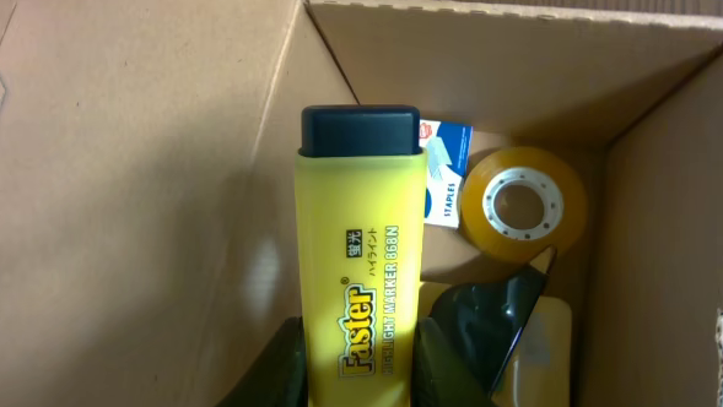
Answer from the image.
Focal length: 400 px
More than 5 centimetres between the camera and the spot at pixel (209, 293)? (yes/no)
yes
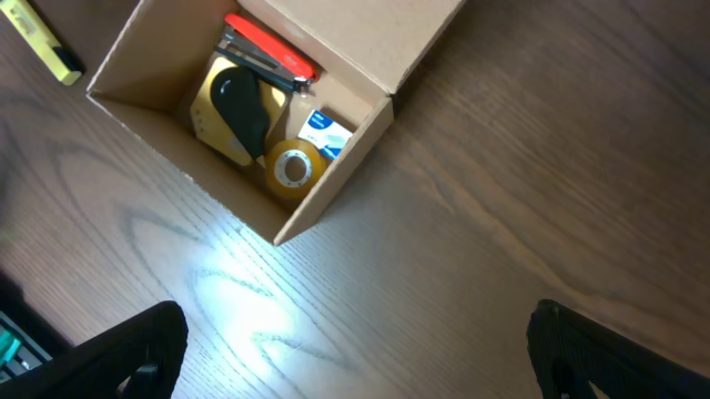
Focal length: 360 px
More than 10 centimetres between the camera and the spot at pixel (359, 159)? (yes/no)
yes
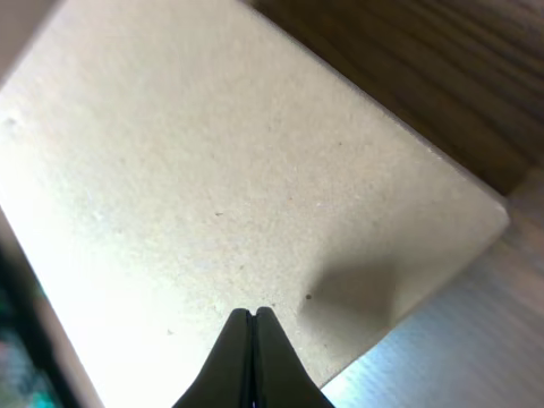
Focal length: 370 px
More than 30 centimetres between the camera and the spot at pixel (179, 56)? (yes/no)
no
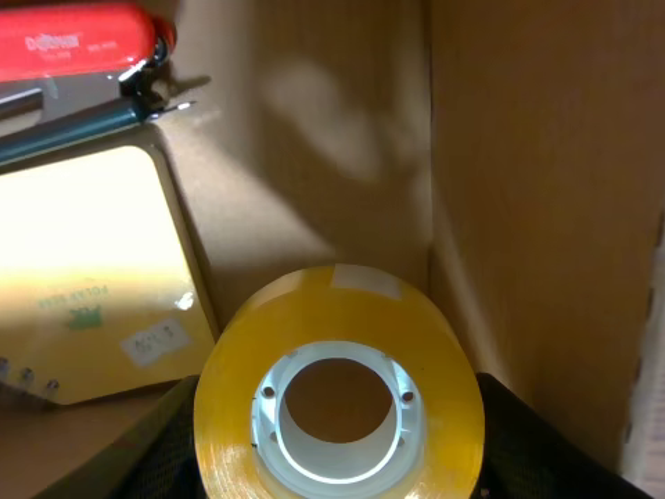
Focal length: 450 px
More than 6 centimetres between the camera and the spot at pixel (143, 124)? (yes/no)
yes
